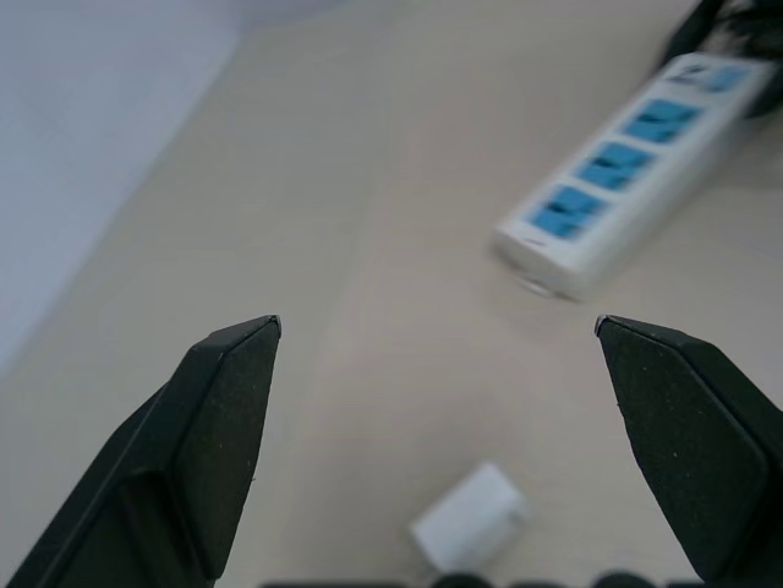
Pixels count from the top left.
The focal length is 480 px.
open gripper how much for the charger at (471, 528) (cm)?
It's about 3.3 centimeters across.
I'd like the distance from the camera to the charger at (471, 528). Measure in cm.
It's roughly 20.5 centimeters from the lens.
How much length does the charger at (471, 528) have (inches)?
1.9 inches.
